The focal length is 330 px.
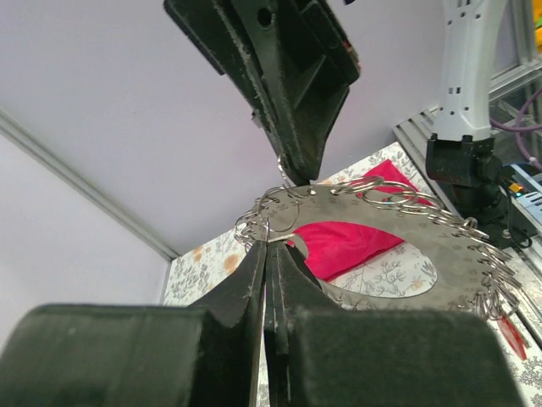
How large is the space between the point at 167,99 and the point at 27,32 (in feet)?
0.914

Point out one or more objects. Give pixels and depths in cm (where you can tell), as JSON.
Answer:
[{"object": "red tag", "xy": [511, 333]}, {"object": "disc", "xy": [457, 246], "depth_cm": 16.0}]

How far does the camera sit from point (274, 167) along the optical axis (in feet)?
2.818

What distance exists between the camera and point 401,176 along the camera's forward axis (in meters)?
0.666

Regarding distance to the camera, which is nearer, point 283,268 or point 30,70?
point 283,268

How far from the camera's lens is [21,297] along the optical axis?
24.07 inches

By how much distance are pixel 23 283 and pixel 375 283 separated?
2.154 ft

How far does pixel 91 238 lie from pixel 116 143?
24.2 centimetres

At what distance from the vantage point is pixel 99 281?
2.534 feet

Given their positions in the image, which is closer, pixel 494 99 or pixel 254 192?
pixel 494 99

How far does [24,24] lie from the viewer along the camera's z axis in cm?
62.4

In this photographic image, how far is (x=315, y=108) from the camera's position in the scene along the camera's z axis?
0.591 feet

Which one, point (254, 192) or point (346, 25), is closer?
point (346, 25)

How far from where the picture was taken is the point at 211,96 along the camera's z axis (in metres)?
0.734

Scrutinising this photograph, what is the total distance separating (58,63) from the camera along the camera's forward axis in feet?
2.202

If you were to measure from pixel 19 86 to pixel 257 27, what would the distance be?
77.7 centimetres

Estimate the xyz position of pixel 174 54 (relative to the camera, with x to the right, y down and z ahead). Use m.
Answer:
(-0.202, -0.316, 0.674)

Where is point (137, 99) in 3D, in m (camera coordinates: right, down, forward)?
(-0.302, -0.241, 0.729)
